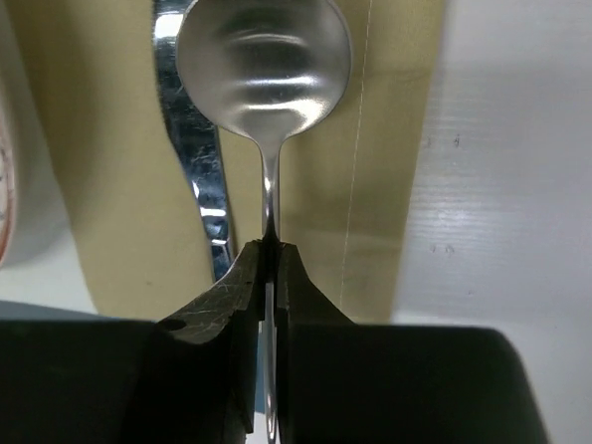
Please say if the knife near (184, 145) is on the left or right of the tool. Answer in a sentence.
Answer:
With respect to the fingers, the knife near (184, 145) is located on the left.
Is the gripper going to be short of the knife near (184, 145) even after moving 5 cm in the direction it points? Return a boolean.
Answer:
false
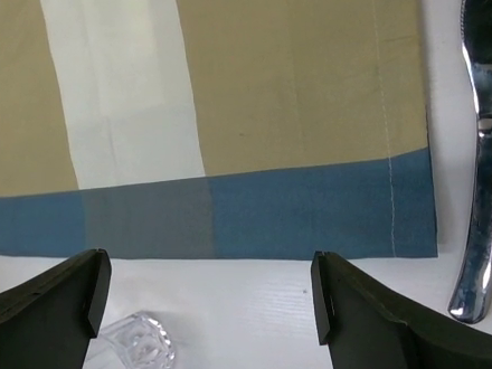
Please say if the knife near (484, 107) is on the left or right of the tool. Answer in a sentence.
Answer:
With respect to the fingers, the knife near (484, 107) is located on the right.
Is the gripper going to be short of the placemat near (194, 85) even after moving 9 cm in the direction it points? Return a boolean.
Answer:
true
